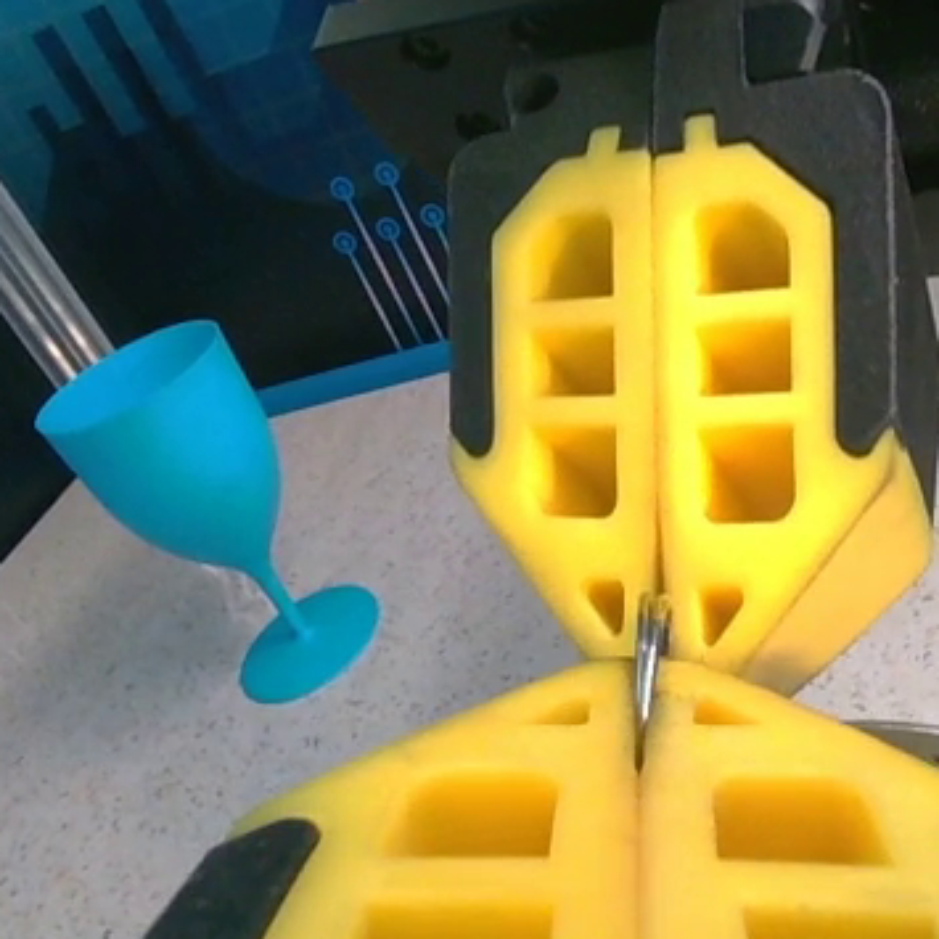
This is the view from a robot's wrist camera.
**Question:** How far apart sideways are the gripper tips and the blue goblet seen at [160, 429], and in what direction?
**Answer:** Left by 193 mm.

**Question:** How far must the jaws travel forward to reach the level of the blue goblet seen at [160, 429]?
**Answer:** 278 mm.

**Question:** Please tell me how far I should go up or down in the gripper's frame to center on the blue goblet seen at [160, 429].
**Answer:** Down by 145 mm.

